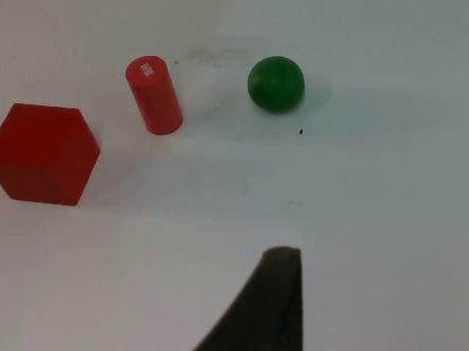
the ball near (276, 84) how wide
(Unit: millimeters) The span of the ball near (276, 84) from edge to edge is 44 mm.
Based on this photo, what's the distance between the cube near (43, 153) and the ball near (276, 84)? (Unit: millimeters) The segment joining the cube near (43, 153) and the ball near (276, 84) has a length of 167 mm.
